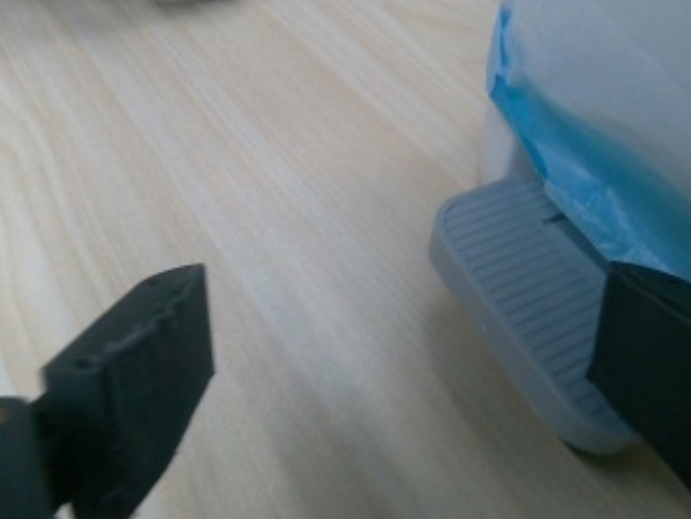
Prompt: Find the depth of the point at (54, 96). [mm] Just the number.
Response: 195

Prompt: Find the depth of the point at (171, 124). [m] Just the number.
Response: 0.188

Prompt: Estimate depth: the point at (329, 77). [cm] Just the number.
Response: 20.8

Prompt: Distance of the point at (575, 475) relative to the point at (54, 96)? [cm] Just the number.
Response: 21.6

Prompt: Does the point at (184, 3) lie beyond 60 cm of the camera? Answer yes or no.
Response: no

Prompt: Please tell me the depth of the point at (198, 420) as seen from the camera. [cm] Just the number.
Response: 12.7

